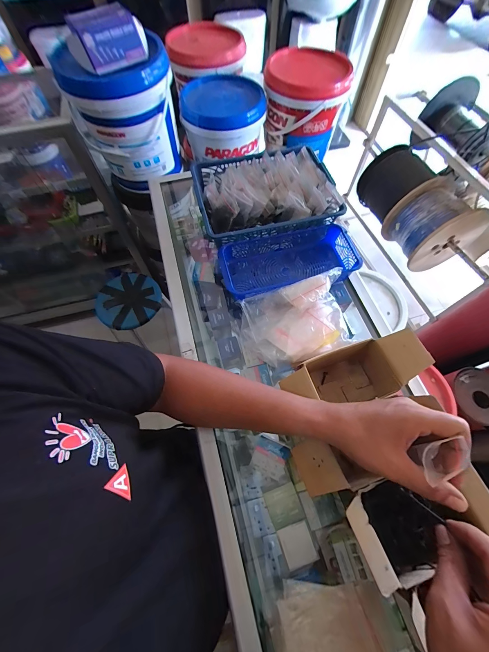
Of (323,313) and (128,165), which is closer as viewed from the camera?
(323,313)

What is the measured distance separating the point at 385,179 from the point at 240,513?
1.61 m

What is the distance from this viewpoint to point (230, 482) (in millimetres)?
793

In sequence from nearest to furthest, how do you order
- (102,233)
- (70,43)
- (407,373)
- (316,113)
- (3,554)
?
(3,554), (407,373), (70,43), (316,113), (102,233)

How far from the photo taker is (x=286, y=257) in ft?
1.95

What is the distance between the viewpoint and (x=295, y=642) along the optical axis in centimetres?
30.1

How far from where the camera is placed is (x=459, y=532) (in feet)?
0.79

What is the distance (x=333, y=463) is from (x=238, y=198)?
50.4cm

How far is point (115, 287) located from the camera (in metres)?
1.31

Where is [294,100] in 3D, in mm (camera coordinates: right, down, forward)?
(184, -824, 948)

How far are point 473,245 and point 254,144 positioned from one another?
1.52 metres

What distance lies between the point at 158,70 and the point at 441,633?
1071 mm

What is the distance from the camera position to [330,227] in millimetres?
557

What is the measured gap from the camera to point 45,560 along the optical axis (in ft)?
0.52

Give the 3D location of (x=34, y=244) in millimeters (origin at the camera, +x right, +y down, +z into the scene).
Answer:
(-1024, -399, 1269)

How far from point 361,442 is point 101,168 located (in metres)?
1.36

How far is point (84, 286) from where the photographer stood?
1601 millimetres

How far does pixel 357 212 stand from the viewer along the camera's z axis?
201.9cm

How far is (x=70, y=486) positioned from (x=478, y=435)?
1.47 m

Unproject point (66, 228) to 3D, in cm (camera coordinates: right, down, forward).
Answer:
(-84.3, -46.2, 122.6)

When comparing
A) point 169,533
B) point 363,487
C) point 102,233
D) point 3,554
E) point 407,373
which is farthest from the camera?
point 102,233

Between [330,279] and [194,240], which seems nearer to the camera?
[330,279]
